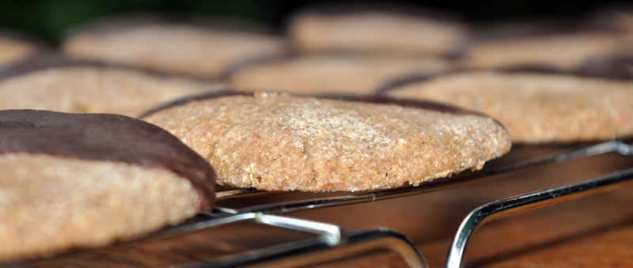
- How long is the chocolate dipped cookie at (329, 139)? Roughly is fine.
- 6 cm.
